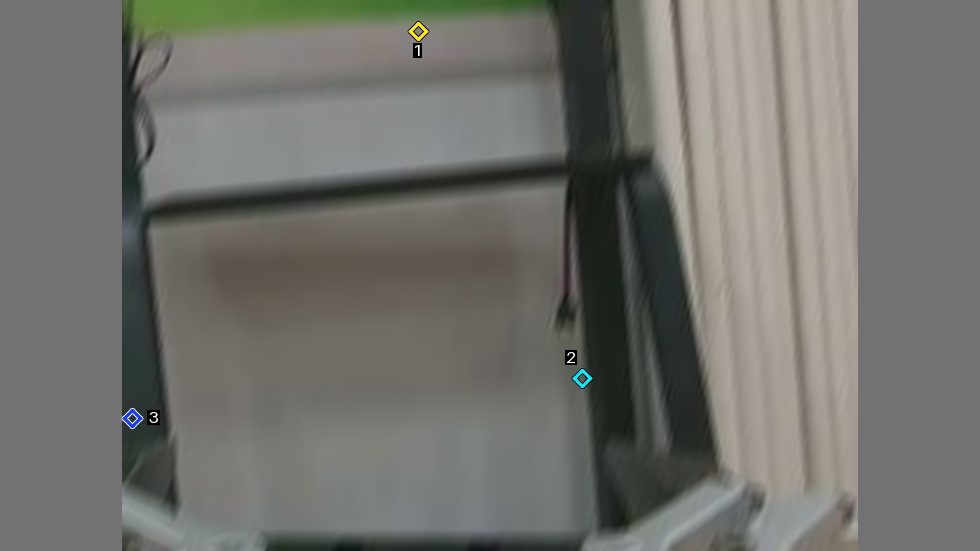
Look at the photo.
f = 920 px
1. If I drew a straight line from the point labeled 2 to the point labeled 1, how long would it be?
19.2 in
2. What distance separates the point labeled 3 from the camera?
30.1 in
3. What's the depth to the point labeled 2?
48.0 in
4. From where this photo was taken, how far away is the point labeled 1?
43.4 in
